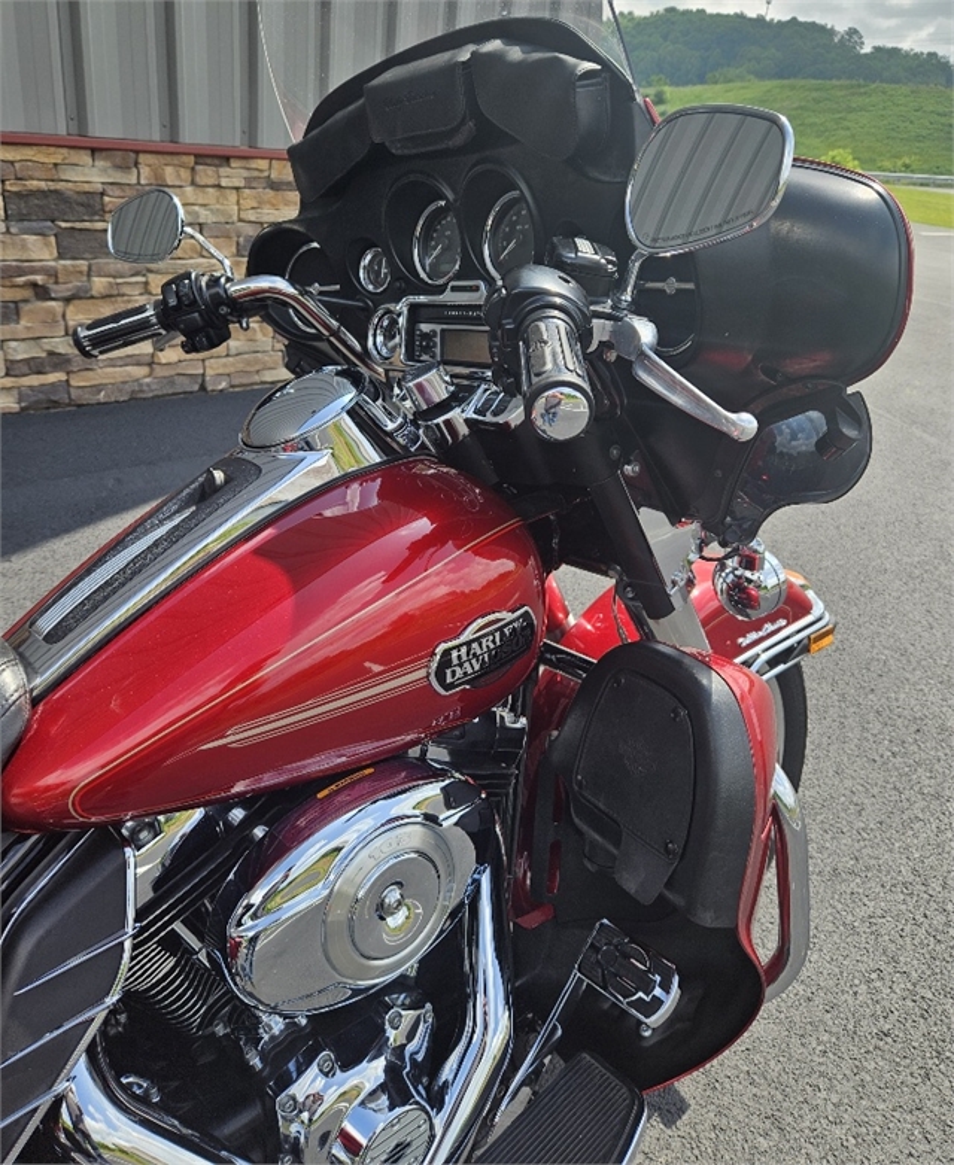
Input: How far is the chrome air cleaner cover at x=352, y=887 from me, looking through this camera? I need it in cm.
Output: Looks like 112.5 cm.
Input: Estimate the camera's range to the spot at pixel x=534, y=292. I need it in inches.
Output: It's roughly 41.9 in from the lens.
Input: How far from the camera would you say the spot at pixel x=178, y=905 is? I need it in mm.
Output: Somewhere near 1135 mm.
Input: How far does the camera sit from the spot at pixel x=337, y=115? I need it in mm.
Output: The depth is 1405 mm.
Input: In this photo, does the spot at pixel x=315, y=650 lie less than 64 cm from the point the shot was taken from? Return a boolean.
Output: false
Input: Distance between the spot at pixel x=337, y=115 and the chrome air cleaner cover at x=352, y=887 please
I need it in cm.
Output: Roughly 71.0 cm in a straight line.
